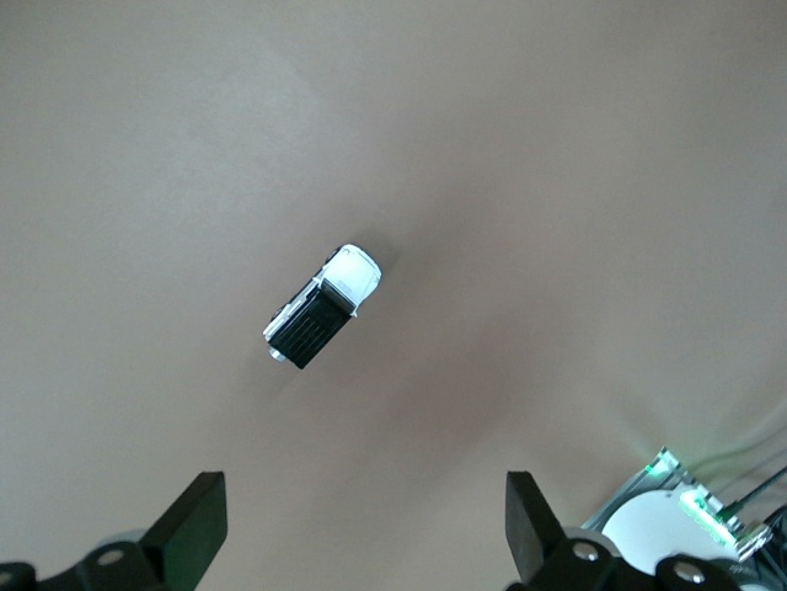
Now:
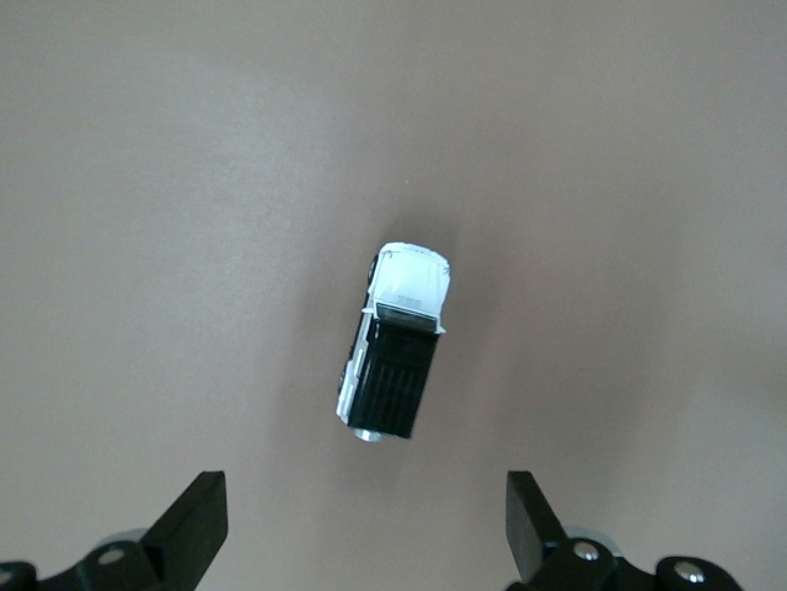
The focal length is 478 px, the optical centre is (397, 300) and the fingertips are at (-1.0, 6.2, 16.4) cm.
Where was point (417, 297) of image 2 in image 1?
[350, 287]
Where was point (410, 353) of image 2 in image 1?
[328, 318]
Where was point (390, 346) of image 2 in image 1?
[318, 308]
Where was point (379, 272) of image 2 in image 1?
[335, 259]
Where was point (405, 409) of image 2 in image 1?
[308, 350]
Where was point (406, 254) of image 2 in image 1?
[358, 257]
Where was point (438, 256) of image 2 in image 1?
[377, 268]
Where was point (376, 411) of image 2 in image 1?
[290, 343]
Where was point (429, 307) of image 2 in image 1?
[355, 296]
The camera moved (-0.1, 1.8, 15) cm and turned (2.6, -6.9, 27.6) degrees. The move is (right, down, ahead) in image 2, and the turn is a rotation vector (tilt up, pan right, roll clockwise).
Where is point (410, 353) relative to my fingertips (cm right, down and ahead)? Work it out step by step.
In image 1: (328, 318)
Lens distortion: small
With the camera's turn undone = (328, 318) rotated by (-2.6, 6.9, -27.6) degrees = (405, 355)
Disparity in x = 405 - 410 = -5 px, too small to triangulate
Depth by eye ≈ 30.4 cm
Right of the camera = (x - centre x) * depth / focal length = (410 - 397) * 30.4 / 478 = 0.8 cm
Down from the camera = (y - centre y) * depth / focal length = (353 - 300) * 30.4 / 478 = 3.4 cm
Offset = (right, down, depth) - fingertips = (0.8, 3.4, 30.4) - (-1.0, 6.2, 16.4) = (1.8, -2.8, 14.0) cm
Between the fingers? no
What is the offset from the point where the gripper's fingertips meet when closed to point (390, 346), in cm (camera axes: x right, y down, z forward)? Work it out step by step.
In image 1: (318, 308)
Lens distortion: small
With the camera's turn undone = (318, 308) rotated by (-2.6, 6.9, -27.6) degrees = (392, 351)
Disparity in y = 351 - 346 = 5 px, too small to triangulate
Depth by eye ≈ 30.0 cm
Right of the camera = (x - centre x) * depth / focal length = (390 - 397) * 30.0 / 478 = -0.4 cm
Down from the camera = (y - centre y) * depth / focal length = (346 - 300) * 30.0 / 478 = 2.9 cm
Offset = (right, down, depth) - fingertips = (-0.4, 2.9, 30.0) - (-1.0, 6.2, 16.4) = (0.6, -3.3, 13.6) cm
Between the fingers? no
